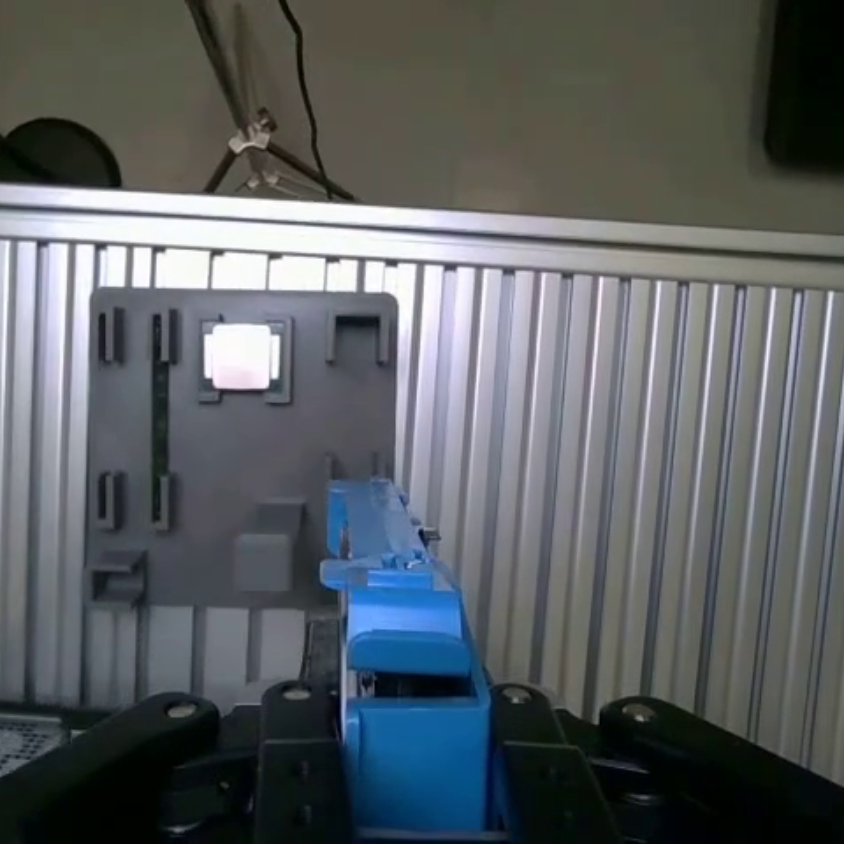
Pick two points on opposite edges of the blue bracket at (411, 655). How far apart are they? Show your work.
True span ≈ 2.2 cm
Edge pixels: (343, 665), (473, 647)
Apparent span = √((473 - 343)² + (665 - 647)²) = 131 px
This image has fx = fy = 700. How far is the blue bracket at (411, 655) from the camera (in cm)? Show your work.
Distance = focal length · true span / apparent span = 700 · 2.2 / 131 = 11.8 cm
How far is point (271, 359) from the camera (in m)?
0.455
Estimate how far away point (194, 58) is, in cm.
124.7
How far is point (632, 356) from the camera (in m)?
0.477
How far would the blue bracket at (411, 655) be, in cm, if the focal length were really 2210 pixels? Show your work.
Distance = focal length · true span / apparent span = 2210 · 2.2 / 131 = 37.1 cm
